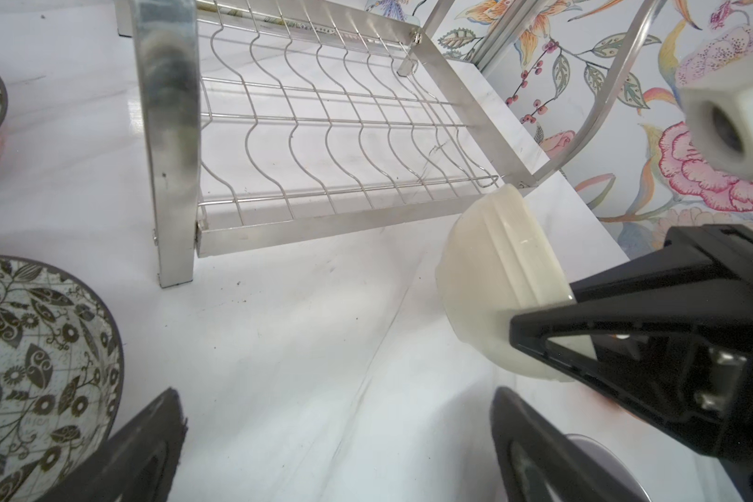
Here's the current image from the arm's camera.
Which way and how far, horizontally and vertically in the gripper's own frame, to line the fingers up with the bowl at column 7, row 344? The gripper should go 16.6 cm left and 3.3 cm down.
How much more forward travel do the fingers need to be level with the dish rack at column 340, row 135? About 31.1 cm along the axis.
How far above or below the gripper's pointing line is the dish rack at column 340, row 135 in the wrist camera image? You need 1.3 cm up.
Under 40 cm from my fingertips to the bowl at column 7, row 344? Yes.
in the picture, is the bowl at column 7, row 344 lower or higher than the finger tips In the picture, the bowl at column 7, row 344 appears higher than the finger tips.
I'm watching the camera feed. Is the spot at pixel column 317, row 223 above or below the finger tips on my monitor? The spot at pixel column 317, row 223 appears above the finger tips in the picture.
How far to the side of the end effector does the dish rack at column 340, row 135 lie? 0.8 cm right, roughly.
